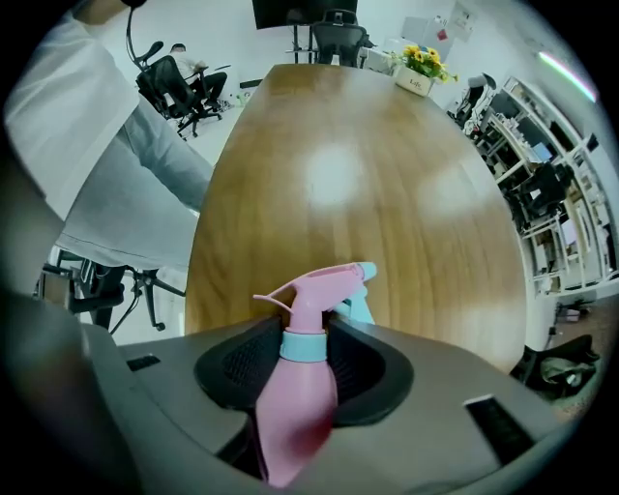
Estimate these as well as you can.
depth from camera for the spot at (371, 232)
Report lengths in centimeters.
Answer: 13.3 cm
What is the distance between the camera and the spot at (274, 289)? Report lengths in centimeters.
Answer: 11.8 cm
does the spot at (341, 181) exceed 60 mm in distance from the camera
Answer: yes
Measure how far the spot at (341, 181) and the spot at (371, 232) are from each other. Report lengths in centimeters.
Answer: 6.5 cm
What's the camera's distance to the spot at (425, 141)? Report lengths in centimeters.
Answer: 18.6 cm
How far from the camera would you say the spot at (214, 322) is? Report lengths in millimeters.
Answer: 107 mm
